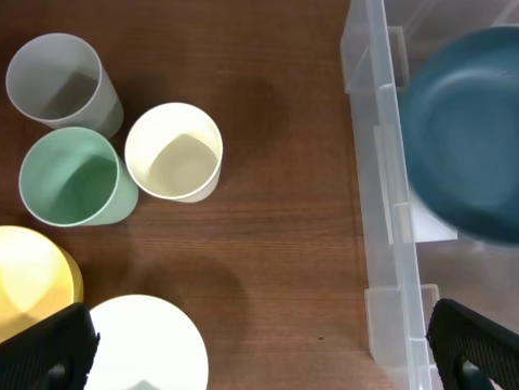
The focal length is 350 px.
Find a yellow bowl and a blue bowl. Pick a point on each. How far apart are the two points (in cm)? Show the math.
Yellow bowl: at (3, 281), depth ~ 32.6 cm
Blue bowl: at (506, 102), depth ~ 37.8 cm
Offset in the image plane ~ 53.9 cm
Depth offset = 37.8 - 32.6 = 5.2 cm
Straight-line distance = sqrt(offset in the image plane**2 + depth offset**2) = sqrt(53.9**2 + 5.2**2) = 54.2 cm
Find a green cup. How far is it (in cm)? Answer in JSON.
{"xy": [78, 189], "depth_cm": 33.4}
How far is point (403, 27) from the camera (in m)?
0.389
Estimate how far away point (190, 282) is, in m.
0.338
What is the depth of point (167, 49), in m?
0.384
